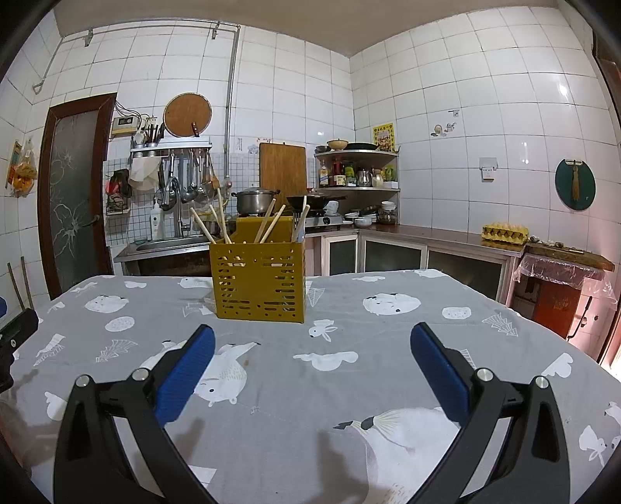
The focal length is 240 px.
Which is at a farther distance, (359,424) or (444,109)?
(444,109)

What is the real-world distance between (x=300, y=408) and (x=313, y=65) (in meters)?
2.679

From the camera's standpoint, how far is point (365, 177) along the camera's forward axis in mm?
1955

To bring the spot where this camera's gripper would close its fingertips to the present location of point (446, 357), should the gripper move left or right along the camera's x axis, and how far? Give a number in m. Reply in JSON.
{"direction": "right", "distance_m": 0.050}

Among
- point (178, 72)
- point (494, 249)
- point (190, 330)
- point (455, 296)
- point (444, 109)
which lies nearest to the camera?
point (190, 330)

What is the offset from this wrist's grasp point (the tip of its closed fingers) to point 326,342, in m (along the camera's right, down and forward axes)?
(0.019, 0.086, 0.188)

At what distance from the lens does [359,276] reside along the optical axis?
58.7 cm

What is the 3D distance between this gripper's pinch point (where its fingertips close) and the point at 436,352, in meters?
0.069

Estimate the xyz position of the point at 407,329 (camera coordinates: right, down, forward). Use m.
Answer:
(0.148, 0.116, 0.335)

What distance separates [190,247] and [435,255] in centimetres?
131.1

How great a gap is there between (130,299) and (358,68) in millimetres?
2880

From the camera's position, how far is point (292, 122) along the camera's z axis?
188.9cm

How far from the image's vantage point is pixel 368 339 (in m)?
0.318

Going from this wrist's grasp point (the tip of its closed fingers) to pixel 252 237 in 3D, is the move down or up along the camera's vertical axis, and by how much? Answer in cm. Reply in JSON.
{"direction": "up", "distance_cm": 6.9}

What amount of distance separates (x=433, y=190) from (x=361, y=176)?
0.631 metres

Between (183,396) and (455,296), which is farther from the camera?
(455,296)

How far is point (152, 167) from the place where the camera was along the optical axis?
3.976 ft

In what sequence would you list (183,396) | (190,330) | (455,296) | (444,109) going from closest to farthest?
(183,396) < (190,330) < (455,296) < (444,109)

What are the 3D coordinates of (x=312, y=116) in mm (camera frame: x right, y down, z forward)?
(11, -1308, 1991)

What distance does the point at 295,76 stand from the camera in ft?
5.932

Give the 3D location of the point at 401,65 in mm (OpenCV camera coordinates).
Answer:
(861, -1803, 1620)

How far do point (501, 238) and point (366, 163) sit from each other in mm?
1395

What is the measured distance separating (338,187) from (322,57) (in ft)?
5.117

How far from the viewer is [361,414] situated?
0.606 ft

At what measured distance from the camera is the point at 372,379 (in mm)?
235

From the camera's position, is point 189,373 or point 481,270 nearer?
point 189,373

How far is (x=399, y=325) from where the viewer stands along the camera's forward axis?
35.1 cm
